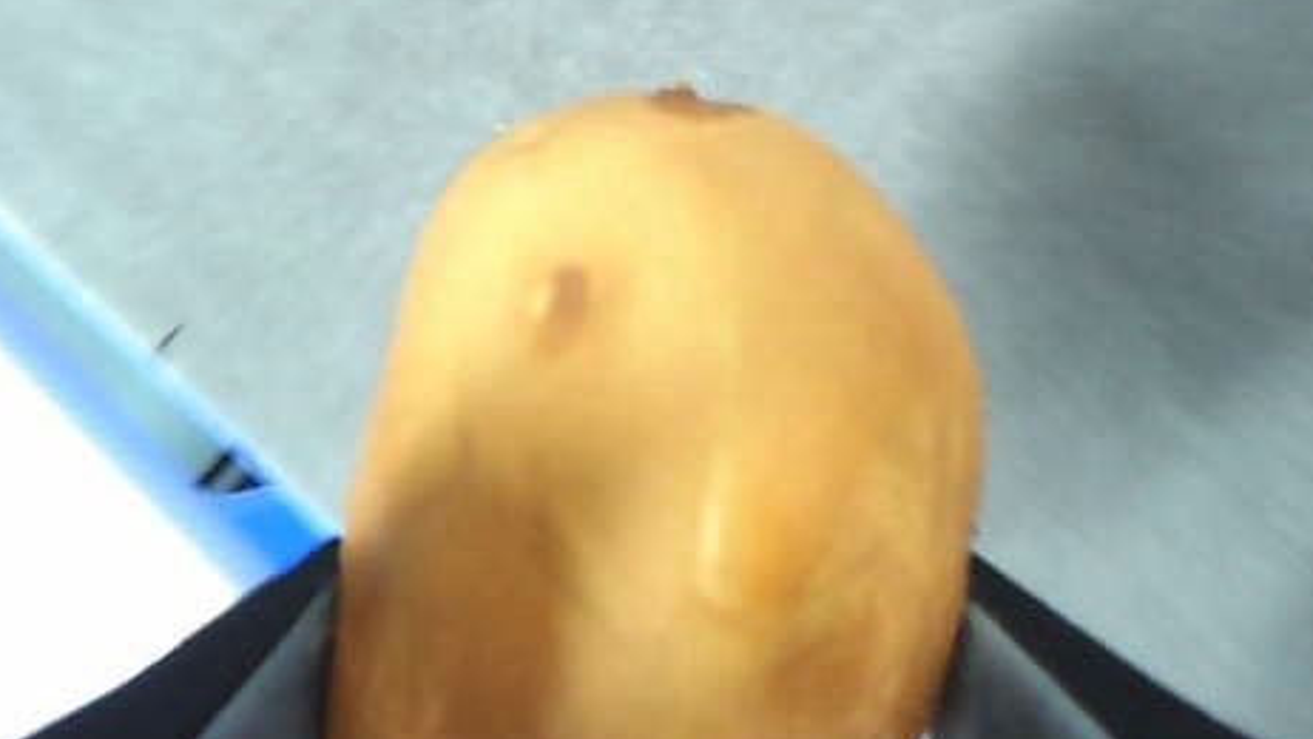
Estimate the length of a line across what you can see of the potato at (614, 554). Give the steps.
Real span ≈ 5.3 cm
Opposite edges: (346, 519), (961, 600)
Span in the image = sqrt((961 - 346)^2 + (600 - 519)^2) = 620 px
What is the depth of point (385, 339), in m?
0.27
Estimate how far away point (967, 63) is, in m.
0.25
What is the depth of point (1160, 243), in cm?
24.4
